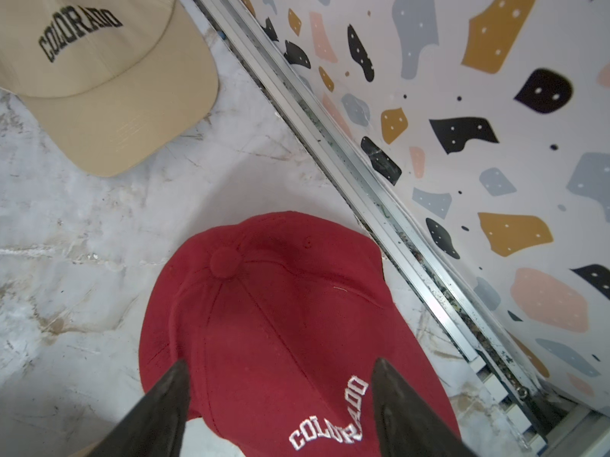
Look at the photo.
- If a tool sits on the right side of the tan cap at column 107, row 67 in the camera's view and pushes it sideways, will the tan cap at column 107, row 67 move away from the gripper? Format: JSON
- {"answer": "yes"}
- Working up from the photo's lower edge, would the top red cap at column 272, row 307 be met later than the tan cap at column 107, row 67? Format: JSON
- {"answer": "no"}
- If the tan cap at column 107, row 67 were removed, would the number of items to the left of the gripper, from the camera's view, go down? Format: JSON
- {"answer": "yes"}
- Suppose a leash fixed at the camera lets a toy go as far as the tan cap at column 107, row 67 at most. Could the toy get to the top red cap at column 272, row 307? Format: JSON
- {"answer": "yes"}
